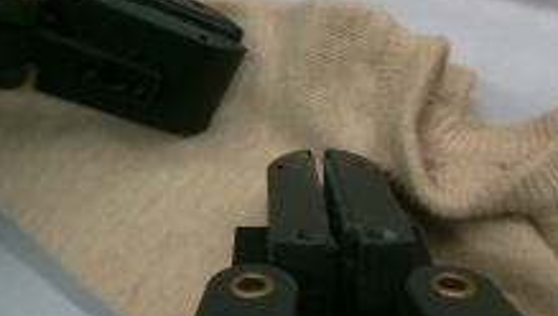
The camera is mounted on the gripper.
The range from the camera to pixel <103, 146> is 122 millimeters.
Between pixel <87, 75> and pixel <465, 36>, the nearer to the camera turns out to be pixel <87, 75>.
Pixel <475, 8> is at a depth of 146 millimeters.
